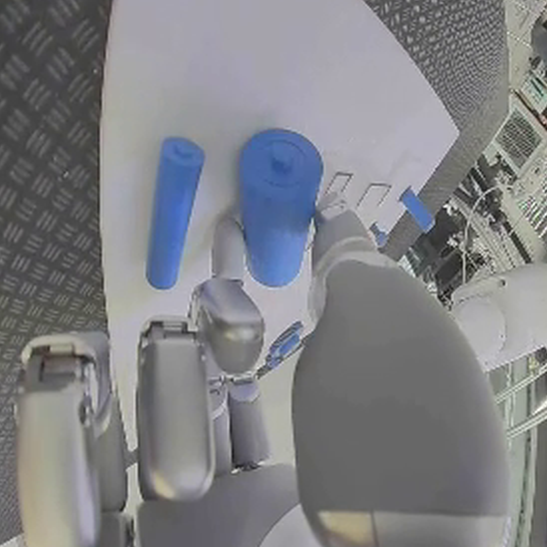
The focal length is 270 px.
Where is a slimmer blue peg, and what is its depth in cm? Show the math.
Pixel: (172, 212)
Edges: (161, 289), (184, 139)
Apparent size = √((184 - 161)² + (289 - 139)²) = 152 px
Real size ≈ 5.0 cm
Depth = focal length · real size / apparent size = 270 · 5.0 / 152 = 8.9 cm
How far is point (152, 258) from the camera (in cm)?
9.8
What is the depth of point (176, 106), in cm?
7.5
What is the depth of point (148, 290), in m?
0.13
